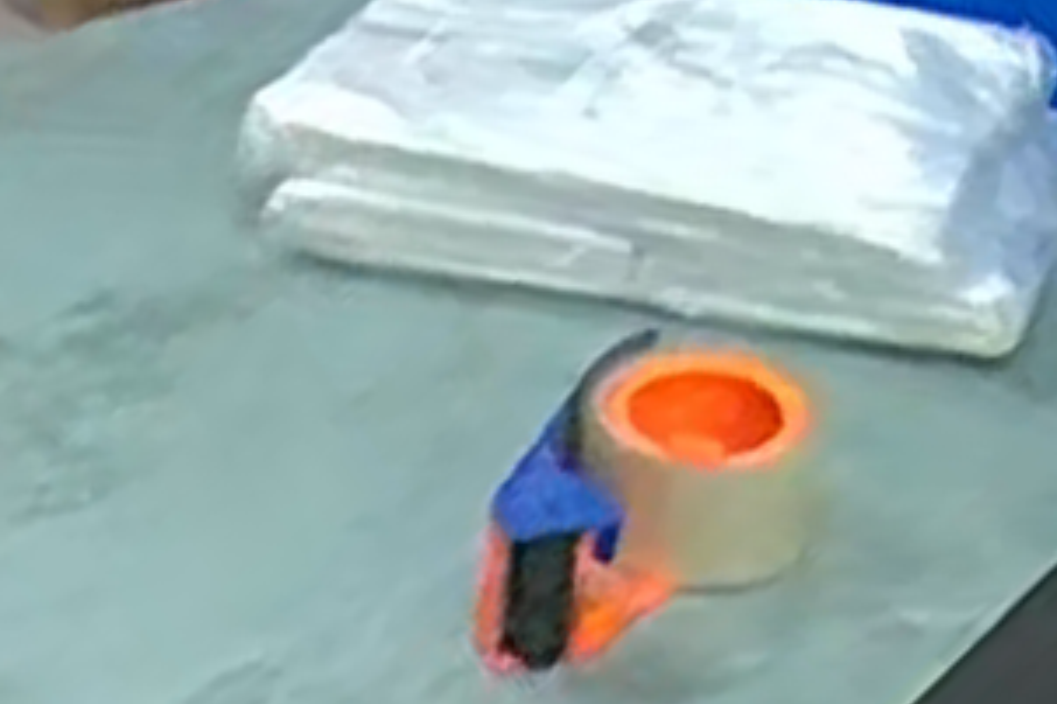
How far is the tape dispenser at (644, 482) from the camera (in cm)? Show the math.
Endpoints: (490, 499), (814, 497)
Real size ≈ 11.6 cm
Size in pixels = sqrt((814 - 490)^2 + (499 - 497)^2) = 324 px
Focal length ≈ 2430 px
Depth = focal length * real size / size in pixels = 2430 * 11.6 / 324 = 87.0 cm
